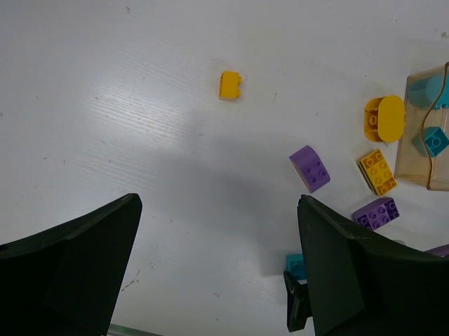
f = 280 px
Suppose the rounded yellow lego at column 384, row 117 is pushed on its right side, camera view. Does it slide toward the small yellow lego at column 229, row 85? yes
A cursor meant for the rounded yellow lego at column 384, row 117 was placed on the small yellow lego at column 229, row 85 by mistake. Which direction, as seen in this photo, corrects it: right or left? right
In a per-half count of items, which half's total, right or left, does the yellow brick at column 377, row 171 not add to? left
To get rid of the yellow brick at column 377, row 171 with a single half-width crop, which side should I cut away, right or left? right
